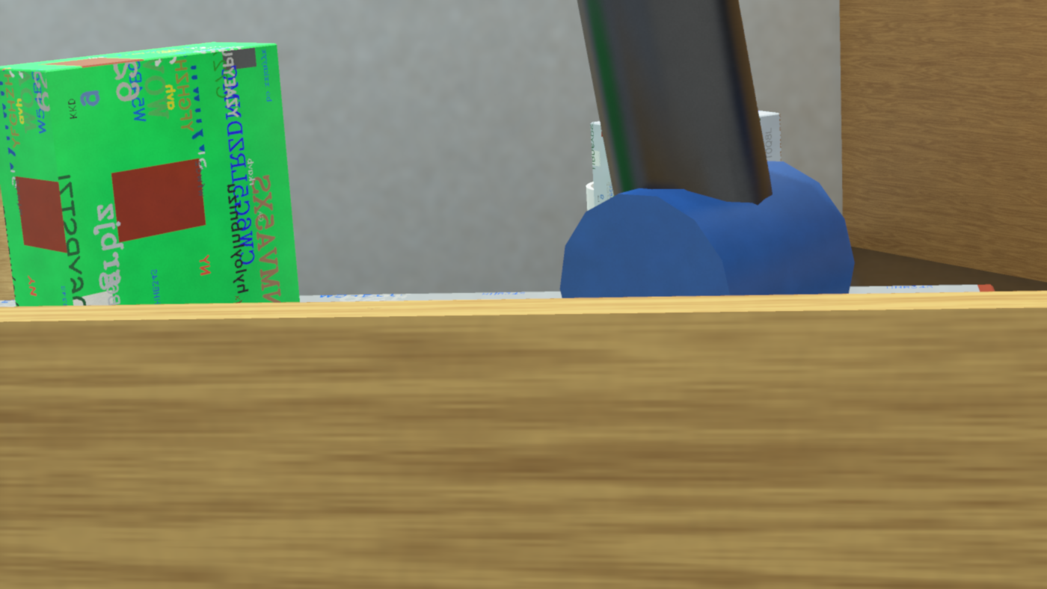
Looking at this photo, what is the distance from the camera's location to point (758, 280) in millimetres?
800

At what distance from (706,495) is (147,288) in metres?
0.495

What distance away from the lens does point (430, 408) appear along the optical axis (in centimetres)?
49.5

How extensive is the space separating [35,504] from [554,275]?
413.9 cm

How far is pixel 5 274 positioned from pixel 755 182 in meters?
1.721

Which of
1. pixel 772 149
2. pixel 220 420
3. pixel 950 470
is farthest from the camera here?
pixel 772 149

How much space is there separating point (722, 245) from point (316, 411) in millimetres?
331

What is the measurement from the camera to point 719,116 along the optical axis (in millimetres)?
813

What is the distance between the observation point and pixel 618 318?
478 millimetres

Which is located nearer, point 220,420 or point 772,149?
point 220,420

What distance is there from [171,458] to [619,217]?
1.150 feet

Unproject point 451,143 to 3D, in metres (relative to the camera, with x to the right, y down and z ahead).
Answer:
(-0.191, -0.399, 4.405)

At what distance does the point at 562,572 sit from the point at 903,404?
0.113 meters

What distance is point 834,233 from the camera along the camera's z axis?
2.805 ft

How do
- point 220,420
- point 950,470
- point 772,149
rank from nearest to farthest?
point 950,470 < point 220,420 < point 772,149

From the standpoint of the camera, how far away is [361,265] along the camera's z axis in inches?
169.78

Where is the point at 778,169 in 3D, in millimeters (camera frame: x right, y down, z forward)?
(133, -66, 870)

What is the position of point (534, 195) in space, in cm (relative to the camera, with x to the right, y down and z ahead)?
(3.0, -27.3, 457.7)

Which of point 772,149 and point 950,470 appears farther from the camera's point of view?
point 772,149

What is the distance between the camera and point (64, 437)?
0.519m

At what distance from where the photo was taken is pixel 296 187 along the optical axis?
417.5 cm

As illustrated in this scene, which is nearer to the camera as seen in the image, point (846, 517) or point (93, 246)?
point (846, 517)

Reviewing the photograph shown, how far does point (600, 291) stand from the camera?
2.733 ft
